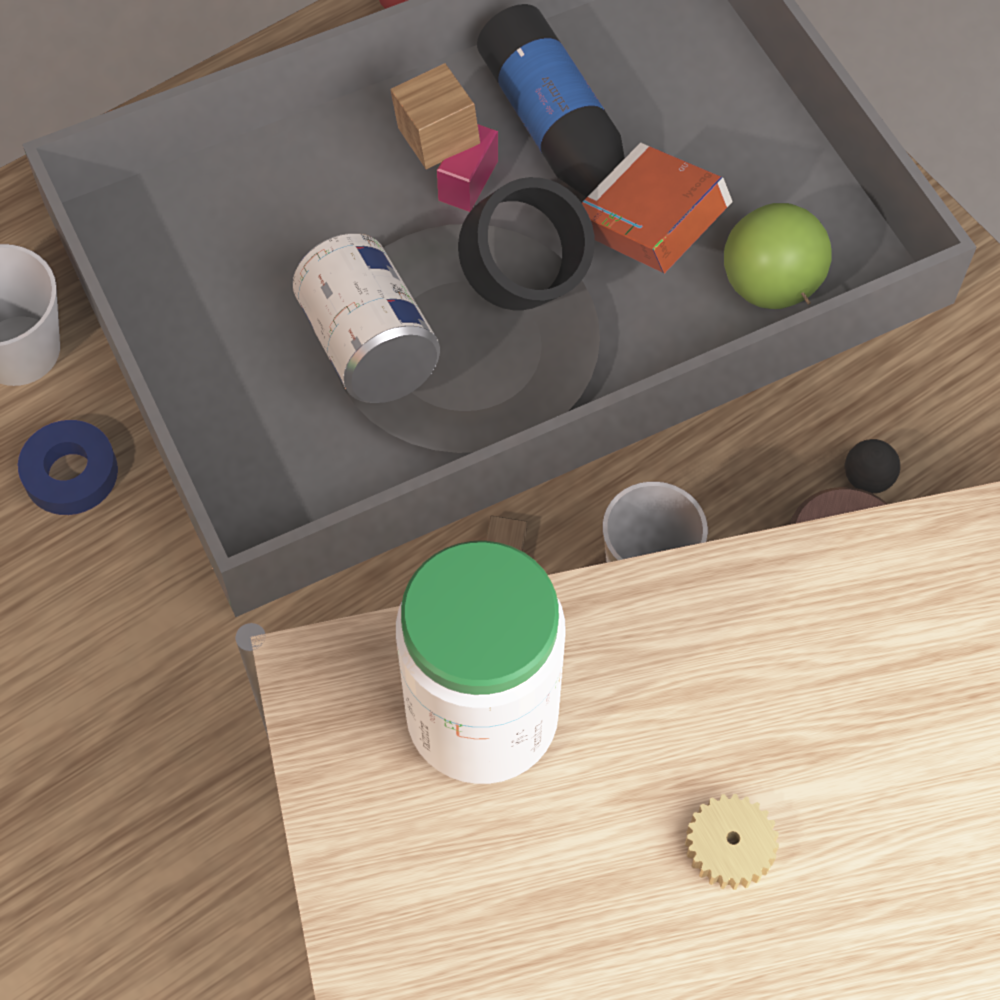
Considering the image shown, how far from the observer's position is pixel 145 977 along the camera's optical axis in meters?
1.177

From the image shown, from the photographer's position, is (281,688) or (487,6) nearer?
(281,688)

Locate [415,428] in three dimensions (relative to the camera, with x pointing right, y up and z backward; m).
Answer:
(-0.062, 0.053, -1.342)

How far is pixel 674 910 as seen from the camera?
882 millimetres

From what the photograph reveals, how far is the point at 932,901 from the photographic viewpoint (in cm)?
88.4

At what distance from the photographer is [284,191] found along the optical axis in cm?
145.7

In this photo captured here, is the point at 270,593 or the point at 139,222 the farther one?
the point at 139,222

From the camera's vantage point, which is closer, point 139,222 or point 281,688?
point 281,688

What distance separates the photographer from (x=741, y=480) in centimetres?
134.2

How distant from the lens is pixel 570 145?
1.412 m

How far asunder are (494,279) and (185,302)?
0.252m

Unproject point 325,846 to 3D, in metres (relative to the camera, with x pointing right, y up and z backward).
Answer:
(-0.086, -0.170, -0.896)

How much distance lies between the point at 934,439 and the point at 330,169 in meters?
0.521

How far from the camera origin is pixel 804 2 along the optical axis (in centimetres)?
259.3

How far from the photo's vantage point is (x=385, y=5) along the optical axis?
4.958ft

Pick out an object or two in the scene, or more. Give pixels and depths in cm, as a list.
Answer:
- ball [872,466]: 130.5 cm
- plate [488,345]: 138.7 cm

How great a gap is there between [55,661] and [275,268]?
355mm

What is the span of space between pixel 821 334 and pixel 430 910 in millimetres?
628
